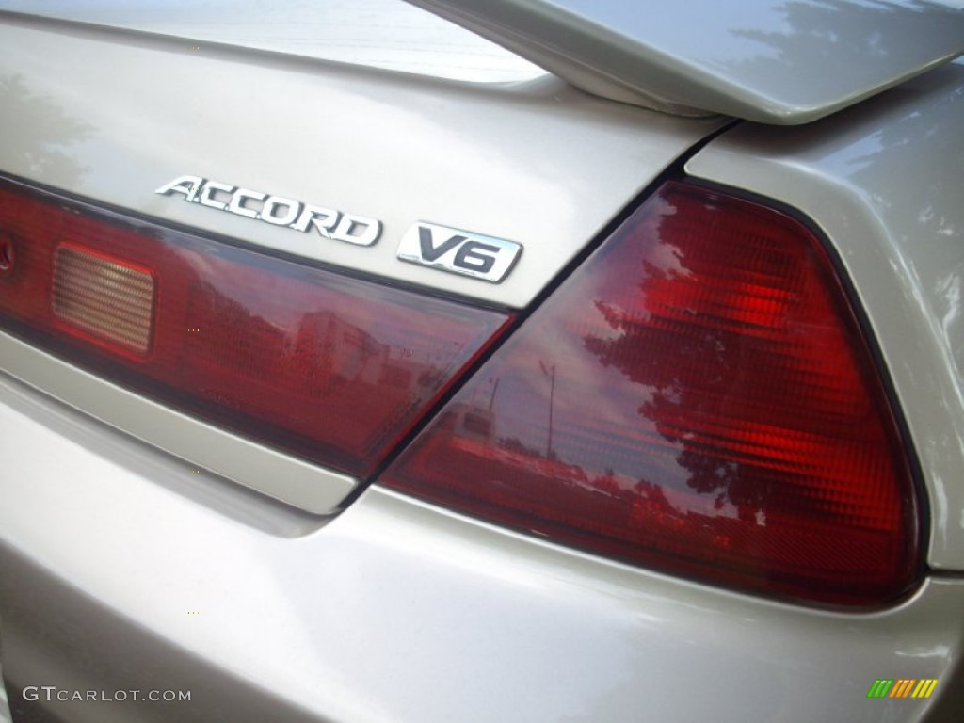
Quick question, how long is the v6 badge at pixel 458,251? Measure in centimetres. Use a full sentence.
The longest visible dimension of the v6 badge at pixel 458,251 is 7.5 centimetres.

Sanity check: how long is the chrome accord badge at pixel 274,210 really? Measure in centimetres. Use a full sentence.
Lengthwise, the chrome accord badge at pixel 274,210 comes in at around 15.7 centimetres.

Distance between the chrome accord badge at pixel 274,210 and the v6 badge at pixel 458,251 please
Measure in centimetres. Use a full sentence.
distance from the chrome accord badge at pixel 274,210 to the v6 badge at pixel 458,251 is roughly 15.0 centimetres

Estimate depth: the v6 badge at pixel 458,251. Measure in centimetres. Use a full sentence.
The depth of the v6 badge at pixel 458,251 is 100.9 centimetres.

